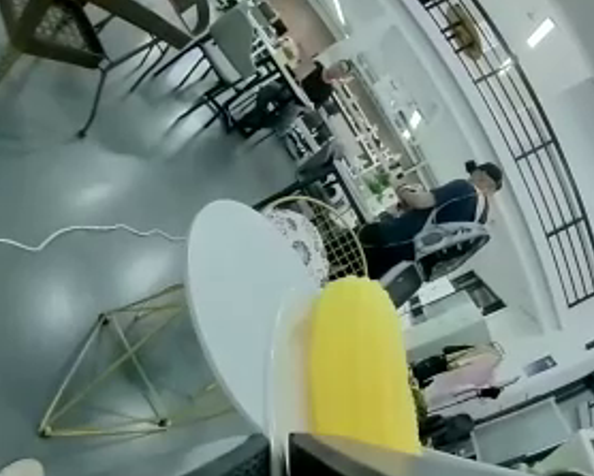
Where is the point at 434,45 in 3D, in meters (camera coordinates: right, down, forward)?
(2.005, -2.826, 4.294)

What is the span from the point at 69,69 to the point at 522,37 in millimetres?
5776

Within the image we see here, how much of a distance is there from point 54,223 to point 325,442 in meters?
1.182

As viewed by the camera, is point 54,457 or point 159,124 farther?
point 159,124

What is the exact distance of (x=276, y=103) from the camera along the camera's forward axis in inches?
125.32

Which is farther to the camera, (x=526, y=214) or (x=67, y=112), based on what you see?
(x=526, y=214)

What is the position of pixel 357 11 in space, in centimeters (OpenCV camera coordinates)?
(98.3, -358.1, 464.4)

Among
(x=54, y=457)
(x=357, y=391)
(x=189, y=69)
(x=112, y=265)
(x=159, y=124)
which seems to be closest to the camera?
(x=357, y=391)

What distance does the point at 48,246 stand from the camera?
2.845ft

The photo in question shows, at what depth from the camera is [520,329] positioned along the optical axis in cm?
476.2

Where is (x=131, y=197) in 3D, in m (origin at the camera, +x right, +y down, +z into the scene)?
(-0.739, -0.197, 1.355)

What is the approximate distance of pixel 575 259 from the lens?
4.367 m

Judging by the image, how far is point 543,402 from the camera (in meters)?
3.630

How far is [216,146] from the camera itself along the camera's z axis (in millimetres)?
2572

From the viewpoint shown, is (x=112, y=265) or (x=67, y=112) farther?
(x=67, y=112)

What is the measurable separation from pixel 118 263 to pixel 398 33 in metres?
5.166

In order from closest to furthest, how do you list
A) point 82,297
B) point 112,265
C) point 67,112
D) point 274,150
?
point 82,297
point 112,265
point 67,112
point 274,150

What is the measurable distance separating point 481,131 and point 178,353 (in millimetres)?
4988

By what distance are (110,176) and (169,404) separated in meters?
0.991

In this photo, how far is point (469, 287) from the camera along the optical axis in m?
5.789

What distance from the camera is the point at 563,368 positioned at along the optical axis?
11.969ft

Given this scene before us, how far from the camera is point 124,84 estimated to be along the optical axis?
5.763 ft

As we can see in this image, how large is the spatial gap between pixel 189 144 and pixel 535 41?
533.8 centimetres
